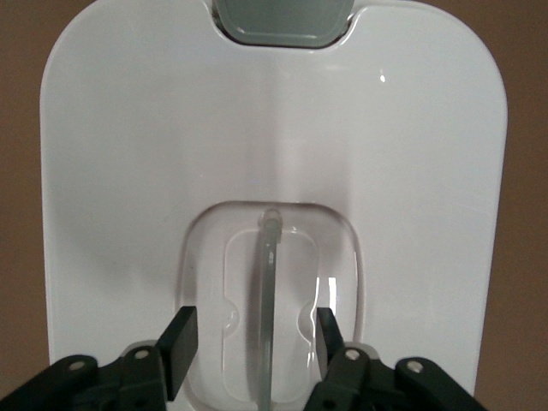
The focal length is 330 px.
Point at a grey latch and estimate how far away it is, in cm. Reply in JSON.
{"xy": [286, 23], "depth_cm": 14.8}
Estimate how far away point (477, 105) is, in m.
0.16
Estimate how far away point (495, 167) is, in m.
0.17
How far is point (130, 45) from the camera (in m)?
0.15
